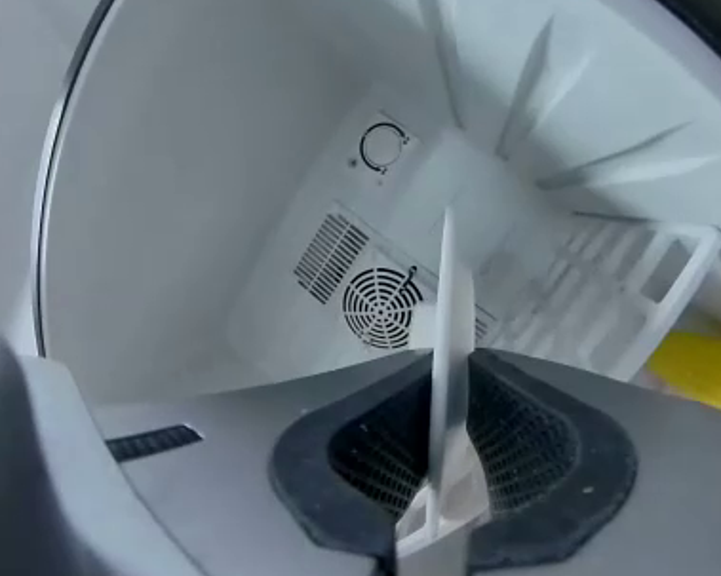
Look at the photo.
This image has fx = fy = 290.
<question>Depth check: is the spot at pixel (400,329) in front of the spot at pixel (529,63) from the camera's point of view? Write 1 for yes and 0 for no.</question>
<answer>0</answer>
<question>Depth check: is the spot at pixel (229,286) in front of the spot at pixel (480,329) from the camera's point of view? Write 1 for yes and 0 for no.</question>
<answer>0</answer>
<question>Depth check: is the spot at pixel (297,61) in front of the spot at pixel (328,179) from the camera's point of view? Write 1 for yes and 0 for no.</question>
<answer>1</answer>
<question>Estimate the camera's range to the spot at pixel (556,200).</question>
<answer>183mm</answer>
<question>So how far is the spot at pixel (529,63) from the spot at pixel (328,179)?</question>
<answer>232mm</answer>
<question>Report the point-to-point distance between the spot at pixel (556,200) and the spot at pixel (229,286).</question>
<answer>319mm</answer>
